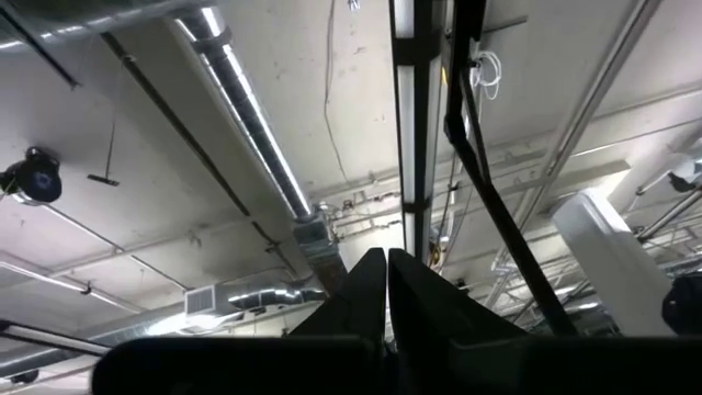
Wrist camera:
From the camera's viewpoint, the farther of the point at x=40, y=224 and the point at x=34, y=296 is the point at x=34, y=296.
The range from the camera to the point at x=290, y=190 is 2.2 meters.
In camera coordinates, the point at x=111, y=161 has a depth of 1.8 meters.
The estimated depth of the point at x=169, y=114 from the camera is 1.7 meters.
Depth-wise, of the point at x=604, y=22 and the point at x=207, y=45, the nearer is the point at x=207, y=45.
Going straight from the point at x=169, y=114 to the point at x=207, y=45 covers 0.5 meters.
